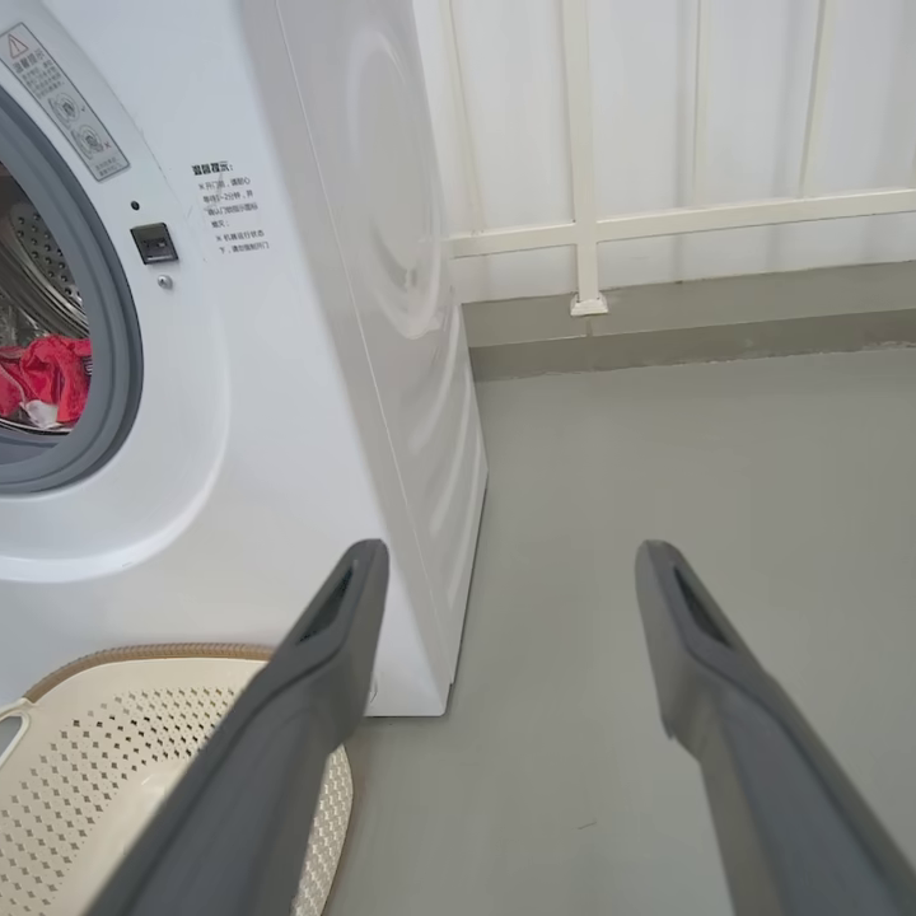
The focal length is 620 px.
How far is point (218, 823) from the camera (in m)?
0.062
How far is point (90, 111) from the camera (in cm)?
33.4
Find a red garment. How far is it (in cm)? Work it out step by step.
Pixel: (26, 373)
Edge pixels: (21, 418), (29, 343)
Size in the image = sqrt((29 - 21)**2 + (418 - 343)**2) = 75 px
Physical size ~ 6.9 cm
Depth = focal length * physical size / size in the image = 620 * 6.9 / 75 = 57.0 cm
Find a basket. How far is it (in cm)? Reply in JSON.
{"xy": [14, 856], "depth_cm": 51.6}
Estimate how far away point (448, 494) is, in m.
0.697
